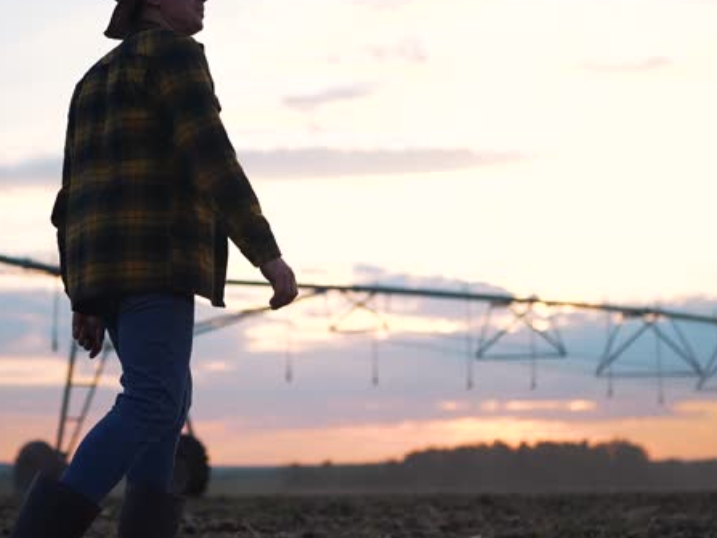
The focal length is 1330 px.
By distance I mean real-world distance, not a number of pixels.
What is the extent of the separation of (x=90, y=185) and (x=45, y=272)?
17.0 meters

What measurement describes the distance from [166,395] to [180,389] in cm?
10

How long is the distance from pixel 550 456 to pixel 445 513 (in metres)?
51.0

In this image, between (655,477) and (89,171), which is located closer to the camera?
(89,171)

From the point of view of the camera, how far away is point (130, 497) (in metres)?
5.15

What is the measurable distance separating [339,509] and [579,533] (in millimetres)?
5264

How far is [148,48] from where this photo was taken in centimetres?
501

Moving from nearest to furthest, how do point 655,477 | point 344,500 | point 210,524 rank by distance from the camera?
point 210,524 < point 344,500 < point 655,477

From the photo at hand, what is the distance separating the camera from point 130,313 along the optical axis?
486 centimetres

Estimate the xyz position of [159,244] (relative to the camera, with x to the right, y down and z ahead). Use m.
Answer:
(-0.73, -0.09, 4.87)

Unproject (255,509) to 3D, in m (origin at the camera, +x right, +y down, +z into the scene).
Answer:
(-1.04, 2.43, 13.53)

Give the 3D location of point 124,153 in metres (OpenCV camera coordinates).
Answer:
(-0.88, -0.44, 4.98)

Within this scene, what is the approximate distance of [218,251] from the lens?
5163 mm

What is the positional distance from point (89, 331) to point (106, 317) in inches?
10.5

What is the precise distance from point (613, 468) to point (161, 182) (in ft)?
196

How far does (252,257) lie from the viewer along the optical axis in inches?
189

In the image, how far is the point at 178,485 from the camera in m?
19.0

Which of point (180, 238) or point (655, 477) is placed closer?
point (180, 238)

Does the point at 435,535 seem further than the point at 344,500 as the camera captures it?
No

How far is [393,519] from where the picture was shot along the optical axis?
10.8 meters

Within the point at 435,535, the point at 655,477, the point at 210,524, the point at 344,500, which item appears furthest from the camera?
the point at 655,477

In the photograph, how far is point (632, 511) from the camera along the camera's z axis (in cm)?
1235

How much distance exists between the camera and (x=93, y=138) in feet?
16.8
